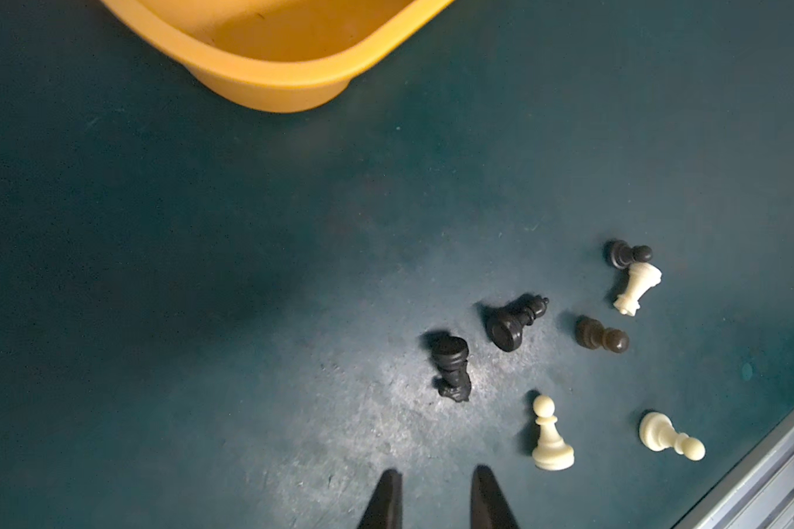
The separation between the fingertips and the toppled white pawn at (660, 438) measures 19 cm.
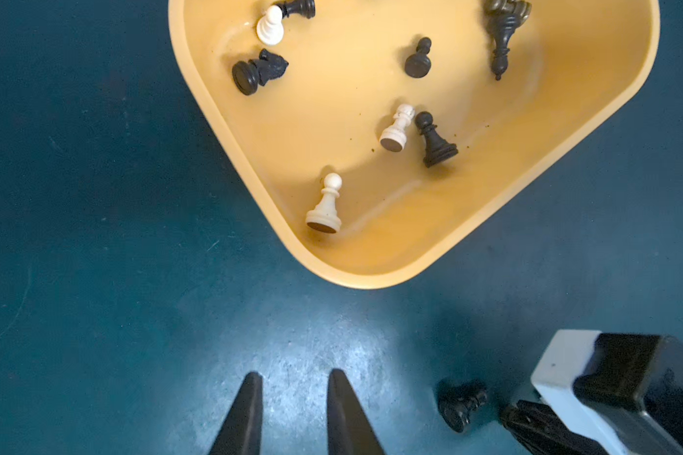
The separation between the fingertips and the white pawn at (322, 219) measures 10 cm.
